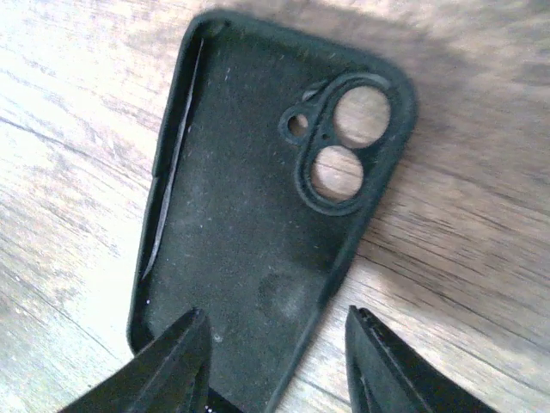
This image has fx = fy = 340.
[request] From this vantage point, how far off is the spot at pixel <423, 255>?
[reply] roughly 9.7 centimetres
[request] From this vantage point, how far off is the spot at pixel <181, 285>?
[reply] roughly 14.4 centimetres
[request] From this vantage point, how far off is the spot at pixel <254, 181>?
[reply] roughly 11.5 centimetres
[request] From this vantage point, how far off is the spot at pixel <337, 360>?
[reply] roughly 11.8 centimetres
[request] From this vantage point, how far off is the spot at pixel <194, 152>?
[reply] roughly 12.4 centimetres
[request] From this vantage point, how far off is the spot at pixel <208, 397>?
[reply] roughly 14.9 centimetres
